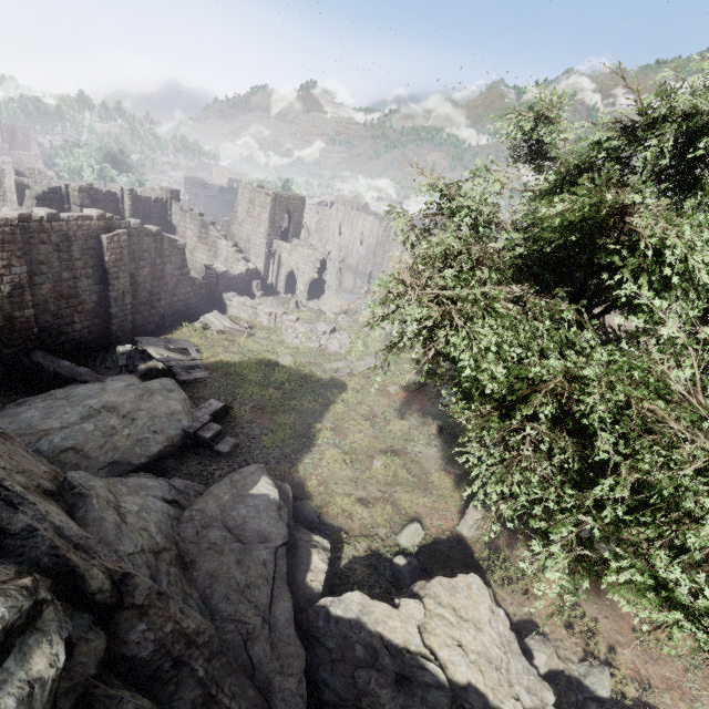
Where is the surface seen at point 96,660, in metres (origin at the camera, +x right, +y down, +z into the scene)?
(-3.28, 3.90, 4.51)

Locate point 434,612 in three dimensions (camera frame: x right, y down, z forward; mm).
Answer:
(1807, 5795, 7977)

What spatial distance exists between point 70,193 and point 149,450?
74.0 ft

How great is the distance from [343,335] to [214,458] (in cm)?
1540

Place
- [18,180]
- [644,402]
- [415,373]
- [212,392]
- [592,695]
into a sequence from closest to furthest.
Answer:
[644,402]
[592,695]
[212,392]
[415,373]
[18,180]

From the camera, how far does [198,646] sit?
5.58 m

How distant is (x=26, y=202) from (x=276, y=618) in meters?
29.8

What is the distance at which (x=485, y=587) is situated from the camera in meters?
8.27

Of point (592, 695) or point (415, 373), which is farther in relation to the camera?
point (415, 373)

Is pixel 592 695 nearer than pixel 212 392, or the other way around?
pixel 592 695

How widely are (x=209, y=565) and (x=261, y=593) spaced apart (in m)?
1.41

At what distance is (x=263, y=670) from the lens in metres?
6.62

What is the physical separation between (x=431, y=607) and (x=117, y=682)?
6.06 m

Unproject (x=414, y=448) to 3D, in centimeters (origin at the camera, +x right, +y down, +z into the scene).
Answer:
(283, 439, 1661)

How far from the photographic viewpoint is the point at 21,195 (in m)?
35.5

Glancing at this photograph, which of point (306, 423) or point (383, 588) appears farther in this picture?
point (306, 423)

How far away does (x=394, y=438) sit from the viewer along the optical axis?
673 inches

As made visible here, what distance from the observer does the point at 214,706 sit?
5.30m

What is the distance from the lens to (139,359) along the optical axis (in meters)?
19.1

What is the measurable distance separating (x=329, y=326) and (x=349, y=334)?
192cm

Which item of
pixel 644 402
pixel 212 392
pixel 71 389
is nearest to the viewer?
pixel 644 402

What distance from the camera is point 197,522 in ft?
31.8

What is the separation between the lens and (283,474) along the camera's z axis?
44.8ft
